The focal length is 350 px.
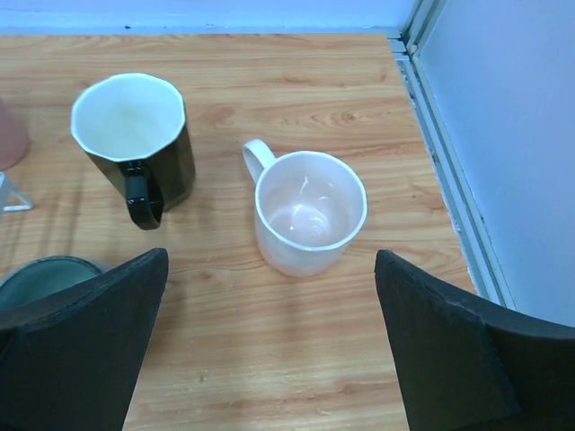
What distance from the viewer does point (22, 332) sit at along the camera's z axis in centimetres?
6.8

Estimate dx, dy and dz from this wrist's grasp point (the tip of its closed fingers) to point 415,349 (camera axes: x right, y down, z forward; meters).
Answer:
(0.046, 0.022, -0.044)

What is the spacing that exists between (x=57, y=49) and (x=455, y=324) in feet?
1.747

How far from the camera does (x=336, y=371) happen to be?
301mm

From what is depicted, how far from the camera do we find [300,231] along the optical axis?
35.3 cm

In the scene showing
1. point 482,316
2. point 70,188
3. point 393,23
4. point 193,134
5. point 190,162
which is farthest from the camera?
point 393,23

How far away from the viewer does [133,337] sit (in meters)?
0.117

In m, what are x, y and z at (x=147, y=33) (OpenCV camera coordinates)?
(-0.184, -0.241, 0.465)

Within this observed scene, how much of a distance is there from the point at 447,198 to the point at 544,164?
9.9 centimetres

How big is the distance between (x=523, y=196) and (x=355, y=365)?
0.250m

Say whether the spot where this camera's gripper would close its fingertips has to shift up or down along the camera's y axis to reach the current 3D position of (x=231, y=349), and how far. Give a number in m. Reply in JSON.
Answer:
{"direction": "down", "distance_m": 0.099}

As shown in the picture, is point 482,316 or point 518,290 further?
point 518,290

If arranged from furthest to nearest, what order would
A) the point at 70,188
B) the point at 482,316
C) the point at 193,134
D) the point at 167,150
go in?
the point at 193,134 > the point at 70,188 > the point at 167,150 > the point at 482,316

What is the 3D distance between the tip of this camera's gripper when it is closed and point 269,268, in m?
0.191

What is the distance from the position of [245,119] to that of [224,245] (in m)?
0.159

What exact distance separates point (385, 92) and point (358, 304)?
27.9cm

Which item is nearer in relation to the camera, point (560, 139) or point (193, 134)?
point (560, 139)

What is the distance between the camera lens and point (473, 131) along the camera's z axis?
0.430 meters

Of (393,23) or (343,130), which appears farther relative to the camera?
(393,23)

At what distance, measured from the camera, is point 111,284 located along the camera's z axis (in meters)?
0.103

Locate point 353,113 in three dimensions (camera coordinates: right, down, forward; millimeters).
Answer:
(85, -123, 431)

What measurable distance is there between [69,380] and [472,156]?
1.539ft

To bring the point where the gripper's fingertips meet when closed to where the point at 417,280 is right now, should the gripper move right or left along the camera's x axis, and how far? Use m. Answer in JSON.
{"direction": "right", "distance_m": 0.047}

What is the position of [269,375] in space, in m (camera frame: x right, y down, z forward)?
(-0.013, 0.138, 0.295)

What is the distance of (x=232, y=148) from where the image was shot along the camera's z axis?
0.392 metres

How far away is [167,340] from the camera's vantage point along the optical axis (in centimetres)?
30.0

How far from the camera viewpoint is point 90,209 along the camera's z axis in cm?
34.6
